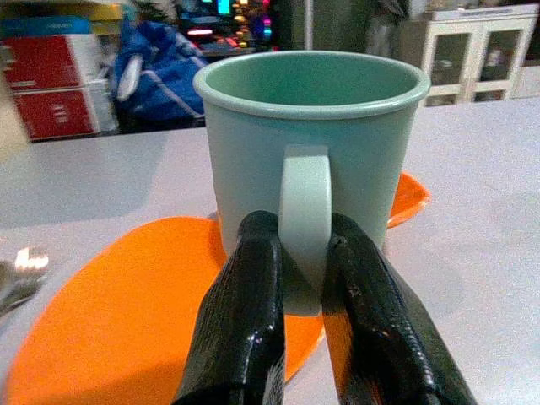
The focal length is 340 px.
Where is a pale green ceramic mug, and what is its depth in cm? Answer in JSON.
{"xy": [308, 126], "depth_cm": 9.3}
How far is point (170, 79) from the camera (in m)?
0.82
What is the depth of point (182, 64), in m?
0.84
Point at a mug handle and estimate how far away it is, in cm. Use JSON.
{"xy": [305, 225], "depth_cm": 7.9}
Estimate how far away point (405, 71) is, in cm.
13.1
